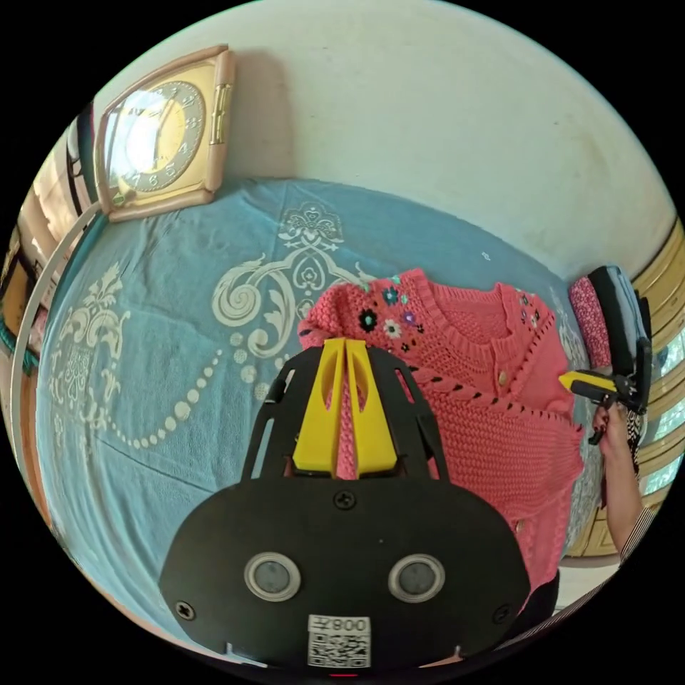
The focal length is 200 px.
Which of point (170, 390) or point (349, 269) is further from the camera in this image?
point (349, 269)

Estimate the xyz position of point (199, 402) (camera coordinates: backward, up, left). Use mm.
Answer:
(-180, -58, 159)

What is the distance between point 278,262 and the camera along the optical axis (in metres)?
0.260

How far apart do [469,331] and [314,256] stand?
25.9cm

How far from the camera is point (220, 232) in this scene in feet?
0.864

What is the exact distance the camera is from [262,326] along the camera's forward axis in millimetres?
225

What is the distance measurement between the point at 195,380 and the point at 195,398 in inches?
0.80

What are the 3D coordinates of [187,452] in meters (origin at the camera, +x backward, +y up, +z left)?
(-0.158, -0.110, 0.170)

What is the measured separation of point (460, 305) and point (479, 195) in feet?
1.222

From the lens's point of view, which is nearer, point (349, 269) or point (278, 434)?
point (278, 434)

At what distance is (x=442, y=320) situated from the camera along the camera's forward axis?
25.9 cm

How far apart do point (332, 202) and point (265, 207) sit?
0.129 m

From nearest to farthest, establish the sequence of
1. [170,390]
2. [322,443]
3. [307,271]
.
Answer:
1. [322,443]
2. [170,390]
3. [307,271]

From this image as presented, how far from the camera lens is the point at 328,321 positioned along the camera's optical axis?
21.0 centimetres

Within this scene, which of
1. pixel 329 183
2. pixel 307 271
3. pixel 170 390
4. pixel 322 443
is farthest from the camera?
pixel 329 183

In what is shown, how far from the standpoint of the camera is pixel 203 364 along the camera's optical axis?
19.5 centimetres

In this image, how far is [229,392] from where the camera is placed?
191 millimetres

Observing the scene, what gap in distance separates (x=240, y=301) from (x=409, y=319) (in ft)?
0.716

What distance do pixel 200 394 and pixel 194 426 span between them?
0.036 meters

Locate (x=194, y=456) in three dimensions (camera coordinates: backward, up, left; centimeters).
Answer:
(-15.8, -11.4, 16.0)

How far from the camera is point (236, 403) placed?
18.9 centimetres

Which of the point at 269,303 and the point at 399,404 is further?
the point at 269,303

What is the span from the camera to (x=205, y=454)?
0.162m
